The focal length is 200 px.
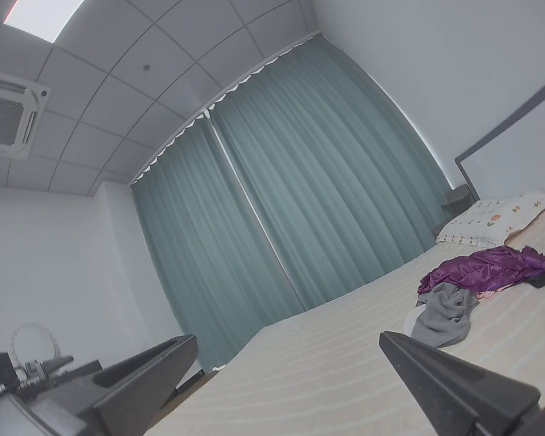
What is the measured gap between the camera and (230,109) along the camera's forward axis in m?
2.207

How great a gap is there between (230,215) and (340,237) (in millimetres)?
1116

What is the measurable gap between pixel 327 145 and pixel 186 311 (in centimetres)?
241.8

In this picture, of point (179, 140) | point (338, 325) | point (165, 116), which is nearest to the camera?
point (338, 325)

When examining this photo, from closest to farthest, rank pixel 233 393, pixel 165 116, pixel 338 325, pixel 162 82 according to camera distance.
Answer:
pixel 233 393
pixel 338 325
pixel 162 82
pixel 165 116

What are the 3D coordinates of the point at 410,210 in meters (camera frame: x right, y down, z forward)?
(1.175, -0.086, 1.500)

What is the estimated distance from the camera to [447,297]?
0.397 meters

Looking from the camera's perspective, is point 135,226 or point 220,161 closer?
point 220,161

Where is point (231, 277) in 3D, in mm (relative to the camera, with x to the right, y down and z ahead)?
(-434, 611, 2024)

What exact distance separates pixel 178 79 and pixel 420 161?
2.478m

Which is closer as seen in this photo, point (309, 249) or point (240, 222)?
point (309, 249)

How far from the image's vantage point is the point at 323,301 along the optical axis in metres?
1.674

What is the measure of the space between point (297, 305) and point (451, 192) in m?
1.692

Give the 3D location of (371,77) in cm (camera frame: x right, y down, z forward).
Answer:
(95.0, -141.2, 165.1)

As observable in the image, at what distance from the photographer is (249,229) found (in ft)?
6.525

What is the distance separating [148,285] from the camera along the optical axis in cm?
219.0

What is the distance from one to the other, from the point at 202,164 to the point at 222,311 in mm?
1675

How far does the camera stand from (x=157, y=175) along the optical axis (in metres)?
2.567

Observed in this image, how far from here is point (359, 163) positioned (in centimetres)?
166.3

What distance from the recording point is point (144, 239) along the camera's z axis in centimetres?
252.2

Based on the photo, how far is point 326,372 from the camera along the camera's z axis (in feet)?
1.715

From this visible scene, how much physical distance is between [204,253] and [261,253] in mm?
701
